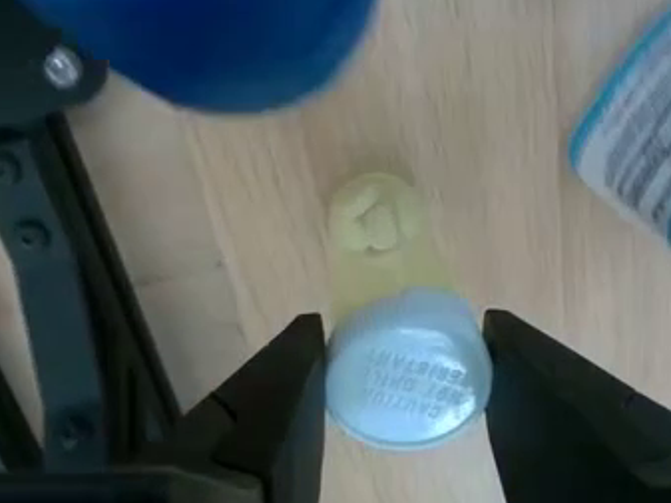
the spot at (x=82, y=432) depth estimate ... 0.179 m
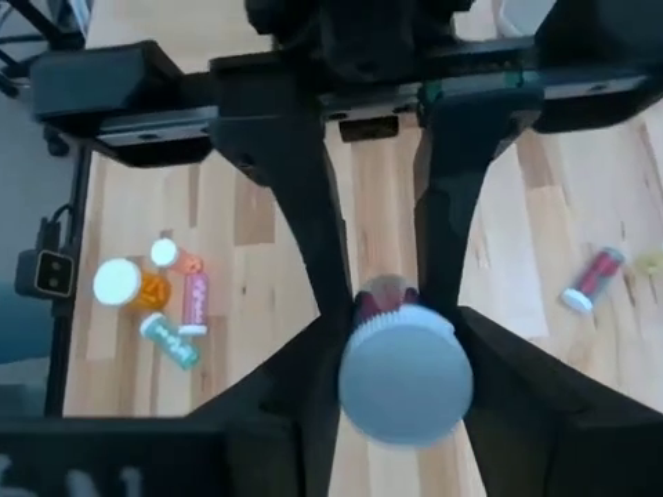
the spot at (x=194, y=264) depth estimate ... 0.480 m
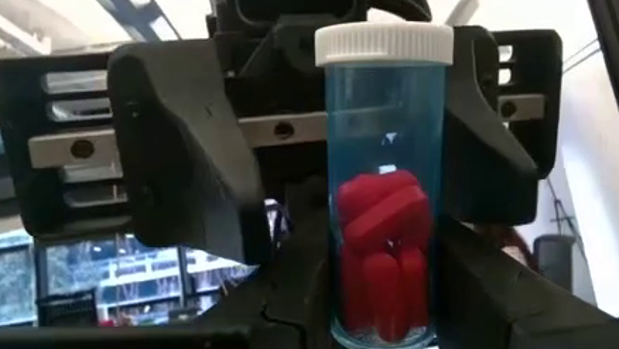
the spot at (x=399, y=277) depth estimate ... 0.087 m
